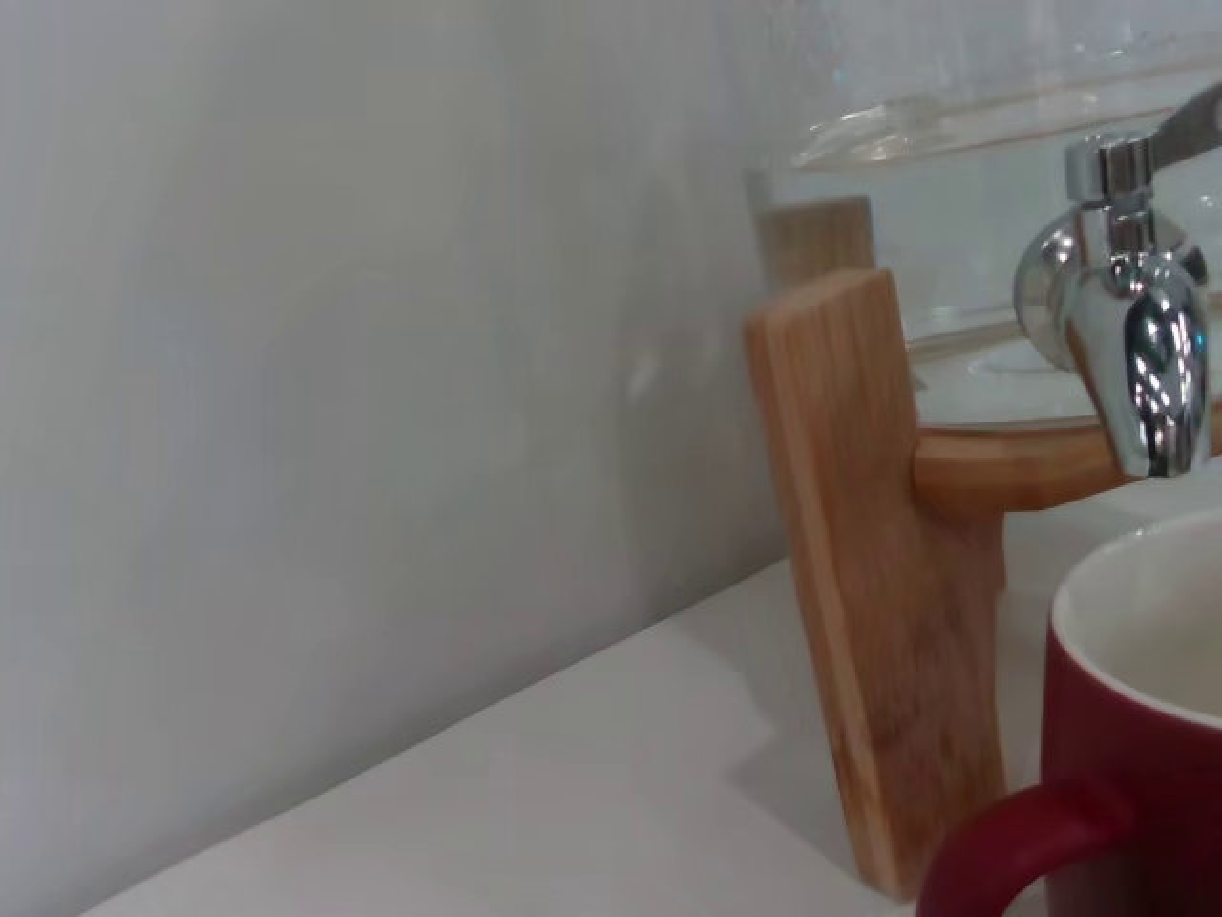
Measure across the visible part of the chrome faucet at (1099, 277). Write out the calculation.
Actual span ≈ 3.4 cm
Opposite edges: (1016, 274), (1205, 283)
Span in pixels = √((1205 - 1016)² + (283 - 274)²) = 189 px
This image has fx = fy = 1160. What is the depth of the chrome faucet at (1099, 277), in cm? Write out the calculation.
Distance from the camera = focal length × actual span / span in pixels = 1160 × 3.4 / 189 = 20.9 cm
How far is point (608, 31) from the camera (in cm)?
38.6
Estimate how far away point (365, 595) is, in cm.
38.0
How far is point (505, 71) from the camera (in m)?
0.369
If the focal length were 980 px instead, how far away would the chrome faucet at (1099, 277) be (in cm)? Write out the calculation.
Distance from the camera = focal length × actual span / span in pixels = 980 × 3.4 / 189 = 17.6 cm
